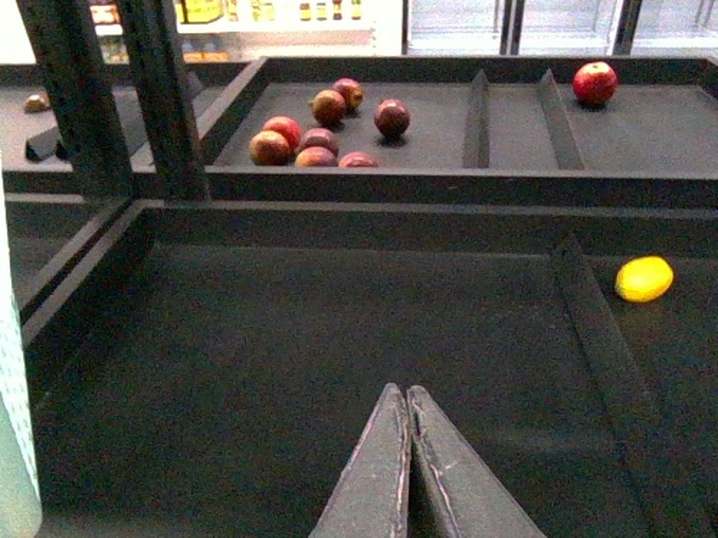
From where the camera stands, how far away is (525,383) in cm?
66.4

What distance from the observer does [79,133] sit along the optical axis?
885 mm

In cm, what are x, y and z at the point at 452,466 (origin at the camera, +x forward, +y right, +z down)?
(7.7, 1.3, 2.7)

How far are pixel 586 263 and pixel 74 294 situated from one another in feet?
2.249

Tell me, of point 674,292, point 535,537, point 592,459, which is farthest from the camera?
point 674,292

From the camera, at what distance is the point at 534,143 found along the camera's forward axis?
1217 mm

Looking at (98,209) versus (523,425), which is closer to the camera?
(523,425)

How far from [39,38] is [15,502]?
28.84 inches

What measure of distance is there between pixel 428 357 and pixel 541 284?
0.239 metres

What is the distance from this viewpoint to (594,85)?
1367mm

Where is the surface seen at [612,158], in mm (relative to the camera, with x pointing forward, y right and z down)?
(1133, 501, -218)

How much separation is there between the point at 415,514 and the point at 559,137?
1.203 meters

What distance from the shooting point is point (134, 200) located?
37.80 inches

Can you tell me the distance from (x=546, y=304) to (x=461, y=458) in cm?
75.5

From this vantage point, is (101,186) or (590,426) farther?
(101,186)

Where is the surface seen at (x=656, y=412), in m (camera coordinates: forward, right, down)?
(0.561, 0.295, 0.142)

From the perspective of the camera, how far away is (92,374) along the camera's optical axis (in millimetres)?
688

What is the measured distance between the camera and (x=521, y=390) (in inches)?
25.72

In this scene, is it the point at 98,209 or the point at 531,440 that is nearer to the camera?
the point at 531,440

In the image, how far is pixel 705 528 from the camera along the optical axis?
0.466m

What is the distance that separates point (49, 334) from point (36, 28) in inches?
17.15

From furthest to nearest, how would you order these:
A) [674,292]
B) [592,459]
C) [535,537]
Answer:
[674,292] → [592,459] → [535,537]

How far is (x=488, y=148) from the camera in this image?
117.3 cm
